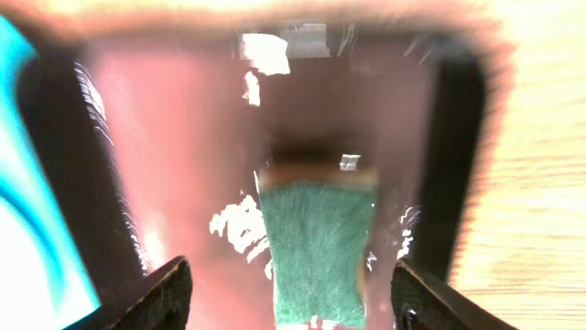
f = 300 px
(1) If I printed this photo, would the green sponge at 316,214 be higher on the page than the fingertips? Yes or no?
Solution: Yes.
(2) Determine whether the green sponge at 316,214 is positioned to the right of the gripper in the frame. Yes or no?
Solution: Yes
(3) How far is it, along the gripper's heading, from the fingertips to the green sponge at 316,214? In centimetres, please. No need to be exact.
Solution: Roughly 6 cm ahead of the tips.
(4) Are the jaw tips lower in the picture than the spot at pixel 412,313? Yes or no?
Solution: No.
